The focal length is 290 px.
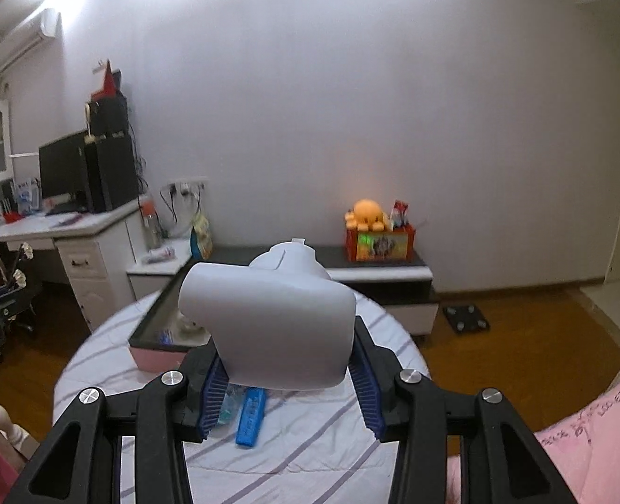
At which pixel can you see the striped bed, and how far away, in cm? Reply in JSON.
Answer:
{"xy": [295, 460], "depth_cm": 24.4}

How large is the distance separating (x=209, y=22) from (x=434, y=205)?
1.552 meters

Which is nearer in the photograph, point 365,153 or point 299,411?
point 299,411

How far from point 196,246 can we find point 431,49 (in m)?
1.607

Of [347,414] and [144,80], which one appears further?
[144,80]

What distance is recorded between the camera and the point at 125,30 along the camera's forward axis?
1033mm

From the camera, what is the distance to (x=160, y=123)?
1286mm

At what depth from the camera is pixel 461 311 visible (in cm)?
157.6

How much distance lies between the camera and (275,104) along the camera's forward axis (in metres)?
1.275

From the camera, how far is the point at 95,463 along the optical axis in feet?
0.124

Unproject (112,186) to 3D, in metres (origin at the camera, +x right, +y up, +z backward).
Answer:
(-0.948, 0.319, -1.136)

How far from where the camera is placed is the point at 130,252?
125.0cm

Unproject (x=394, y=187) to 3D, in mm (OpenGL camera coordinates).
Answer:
(442, 336, -1444)

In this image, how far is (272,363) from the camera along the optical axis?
0.292 ft

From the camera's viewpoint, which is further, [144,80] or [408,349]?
[144,80]

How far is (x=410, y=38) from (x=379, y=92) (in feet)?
1.219

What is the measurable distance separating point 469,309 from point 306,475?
168.9 centimetres

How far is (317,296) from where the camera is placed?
87 millimetres
